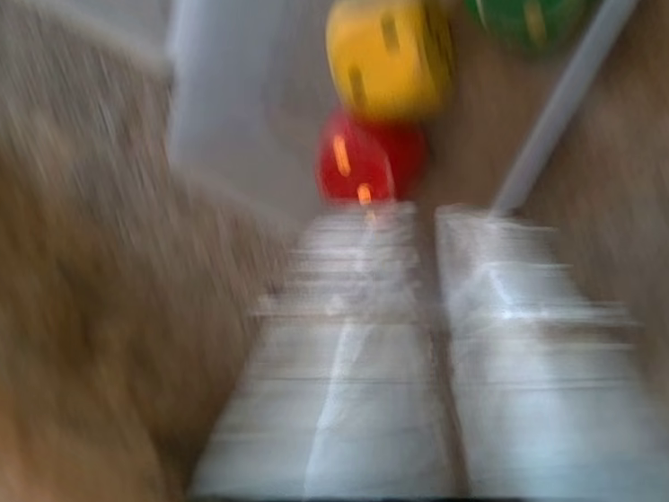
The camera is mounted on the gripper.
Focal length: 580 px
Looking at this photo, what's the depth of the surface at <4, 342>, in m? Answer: 0.659 metres.
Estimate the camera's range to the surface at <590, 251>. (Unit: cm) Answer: 31.2 centimetres.
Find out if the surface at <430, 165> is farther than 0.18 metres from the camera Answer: Yep.
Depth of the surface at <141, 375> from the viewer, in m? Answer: 0.561 metres.
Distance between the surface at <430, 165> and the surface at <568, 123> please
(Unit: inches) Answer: 3.1 inches.
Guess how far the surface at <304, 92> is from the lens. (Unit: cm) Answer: 35.9 centimetres.
